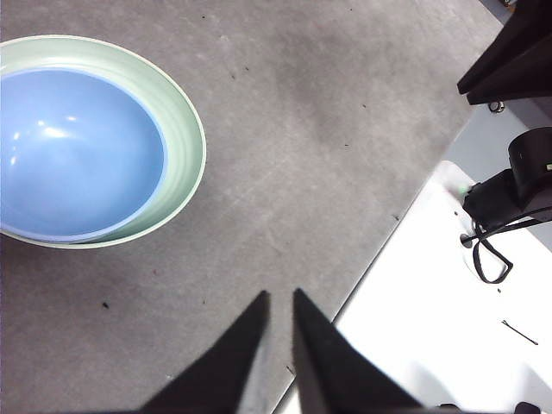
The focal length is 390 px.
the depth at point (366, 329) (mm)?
That's 383 millimeters.

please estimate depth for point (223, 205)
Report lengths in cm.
Looks like 37.5 centimeters.

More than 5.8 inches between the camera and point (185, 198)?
Yes.

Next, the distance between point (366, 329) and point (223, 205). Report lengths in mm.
~183 millimeters

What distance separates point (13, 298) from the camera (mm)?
That's 275 millimeters.

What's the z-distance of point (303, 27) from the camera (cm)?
About 54.0 centimeters from the camera.

